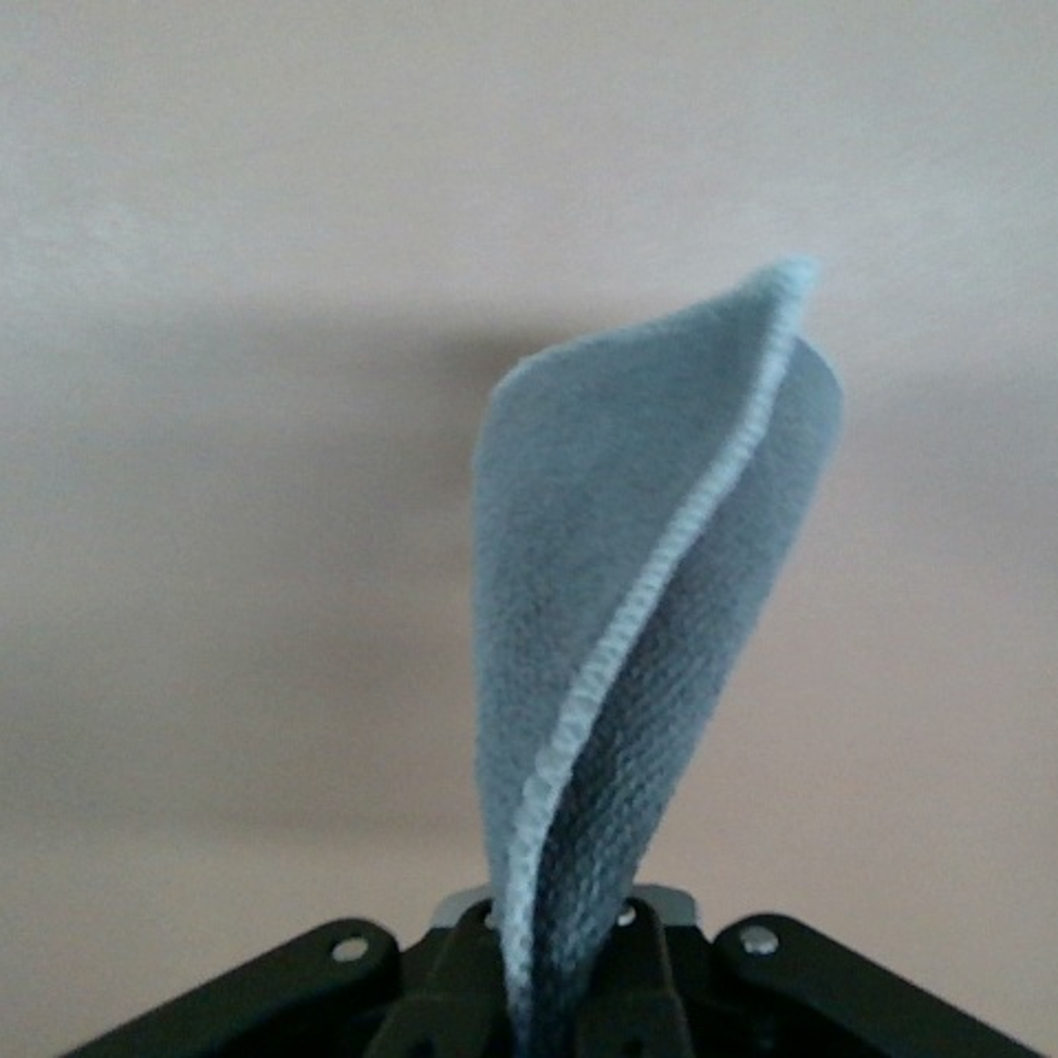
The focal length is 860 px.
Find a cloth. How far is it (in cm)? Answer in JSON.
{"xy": [649, 457], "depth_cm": 13.3}
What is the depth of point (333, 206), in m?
0.40
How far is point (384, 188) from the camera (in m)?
0.40
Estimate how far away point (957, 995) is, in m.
0.50
